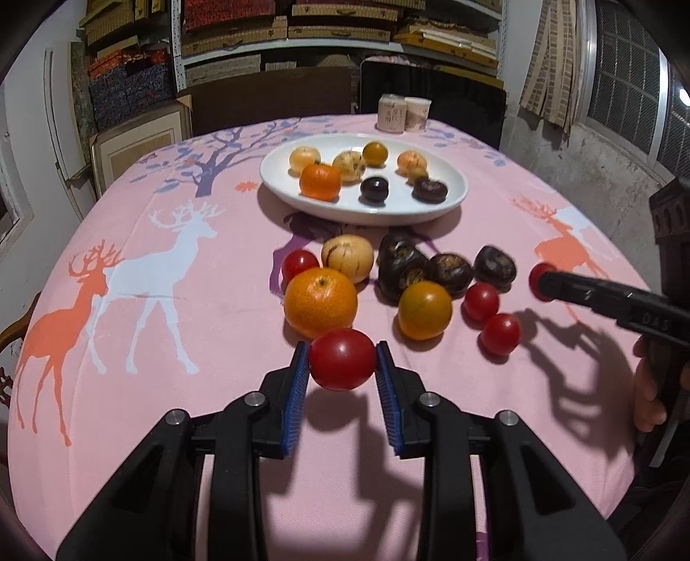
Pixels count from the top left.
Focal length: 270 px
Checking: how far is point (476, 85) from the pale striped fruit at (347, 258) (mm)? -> 1681 mm
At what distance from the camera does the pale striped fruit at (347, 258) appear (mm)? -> 188 mm
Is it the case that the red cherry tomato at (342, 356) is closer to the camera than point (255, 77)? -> yes
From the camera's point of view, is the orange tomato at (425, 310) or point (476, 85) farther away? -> point (476, 85)
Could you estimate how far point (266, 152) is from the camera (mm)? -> 423 mm
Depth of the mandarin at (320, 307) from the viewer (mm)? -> 153 mm
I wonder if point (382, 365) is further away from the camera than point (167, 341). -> no
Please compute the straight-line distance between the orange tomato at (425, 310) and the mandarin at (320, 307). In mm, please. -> 64 mm
